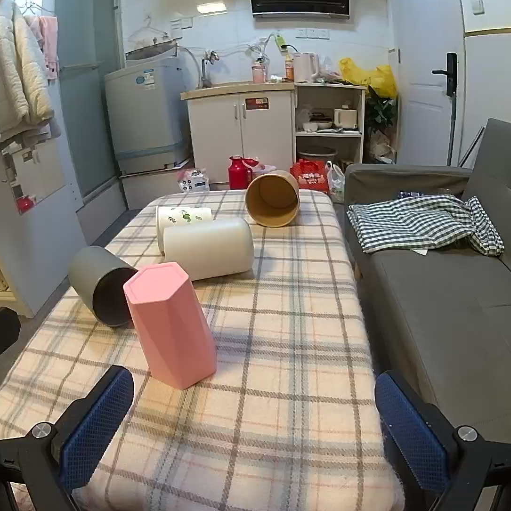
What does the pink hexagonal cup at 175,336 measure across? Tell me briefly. Best guess: 5.4 centimetres.
